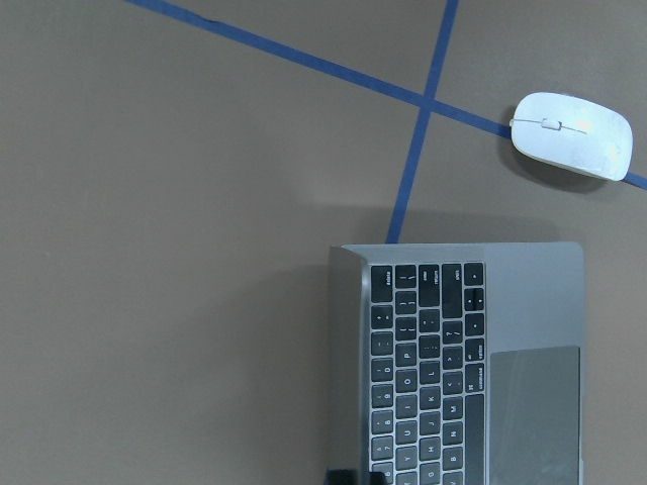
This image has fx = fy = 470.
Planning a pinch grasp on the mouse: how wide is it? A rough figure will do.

6 centimeters

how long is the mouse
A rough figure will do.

10 centimeters

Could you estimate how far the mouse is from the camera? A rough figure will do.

37 centimeters

